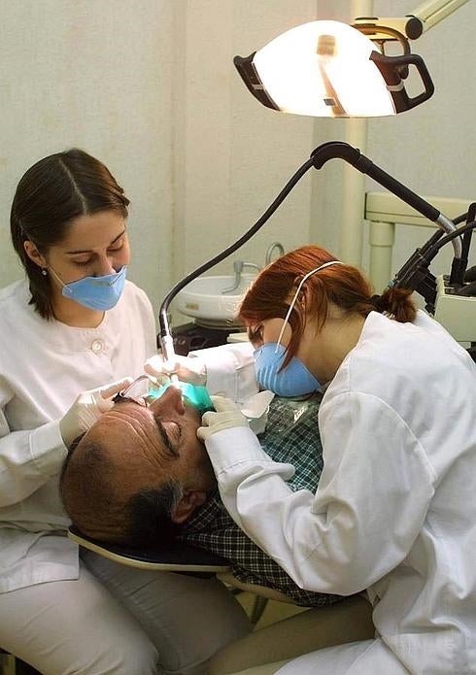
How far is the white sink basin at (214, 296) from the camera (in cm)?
252.1
